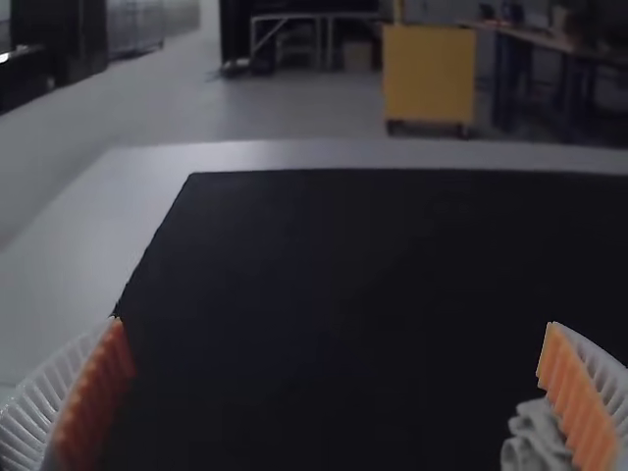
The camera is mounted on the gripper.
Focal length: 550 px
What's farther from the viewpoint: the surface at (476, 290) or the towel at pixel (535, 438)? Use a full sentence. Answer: As for the surface at (476, 290) and the towel at pixel (535, 438), the farther away is the surface at (476, 290).
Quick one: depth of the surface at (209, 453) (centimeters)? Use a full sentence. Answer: The depth of the surface at (209, 453) is 34.0 centimeters.
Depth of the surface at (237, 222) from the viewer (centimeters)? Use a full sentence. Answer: The surface at (237, 222) has a depth from the camera of 68.7 centimeters.
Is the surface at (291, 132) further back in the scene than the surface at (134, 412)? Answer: yes
